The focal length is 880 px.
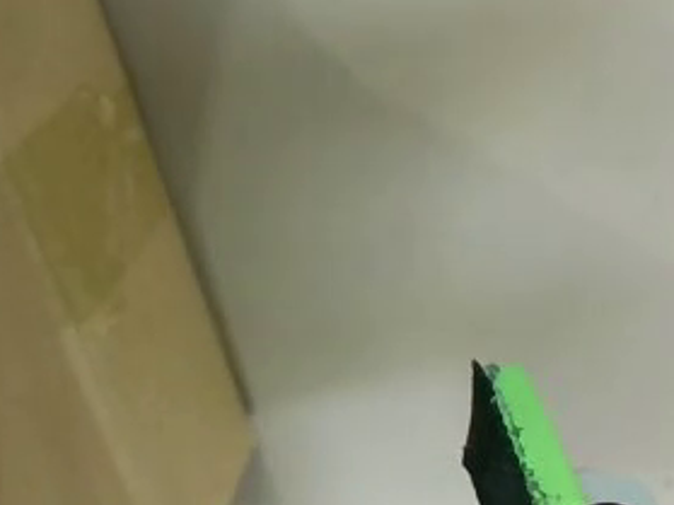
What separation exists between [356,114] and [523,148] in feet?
0.188

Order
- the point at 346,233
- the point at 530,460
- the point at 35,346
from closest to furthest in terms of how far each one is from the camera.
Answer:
the point at 530,460 < the point at 35,346 < the point at 346,233

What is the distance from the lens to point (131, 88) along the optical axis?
0.299 metres

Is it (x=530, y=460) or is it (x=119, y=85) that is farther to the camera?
(x=119, y=85)

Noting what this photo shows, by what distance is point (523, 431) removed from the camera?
4.97 inches

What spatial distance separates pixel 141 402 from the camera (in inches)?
9.95

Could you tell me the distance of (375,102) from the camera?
0.955 ft

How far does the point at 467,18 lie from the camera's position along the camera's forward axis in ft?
0.903

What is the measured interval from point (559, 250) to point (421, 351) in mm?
64

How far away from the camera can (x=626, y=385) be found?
1.056 ft

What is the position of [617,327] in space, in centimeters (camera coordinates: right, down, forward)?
(10.3, 2.8, 31.3)

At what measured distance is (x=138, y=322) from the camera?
26.7 centimetres

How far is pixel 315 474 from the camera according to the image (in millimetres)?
359

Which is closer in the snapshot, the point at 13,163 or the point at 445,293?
the point at 13,163

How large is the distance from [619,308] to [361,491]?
0.130 meters

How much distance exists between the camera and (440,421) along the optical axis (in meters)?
0.340

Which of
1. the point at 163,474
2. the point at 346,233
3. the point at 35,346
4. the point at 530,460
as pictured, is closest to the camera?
the point at 530,460

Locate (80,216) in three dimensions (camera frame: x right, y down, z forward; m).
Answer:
(-0.072, -0.010, 0.242)

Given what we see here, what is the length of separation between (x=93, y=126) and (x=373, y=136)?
0.307ft

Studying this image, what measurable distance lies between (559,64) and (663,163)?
50mm

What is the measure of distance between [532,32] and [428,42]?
3.4cm

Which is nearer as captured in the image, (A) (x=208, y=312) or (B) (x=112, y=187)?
(B) (x=112, y=187)

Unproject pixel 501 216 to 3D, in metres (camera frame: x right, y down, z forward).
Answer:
(0.057, -0.012, 0.302)
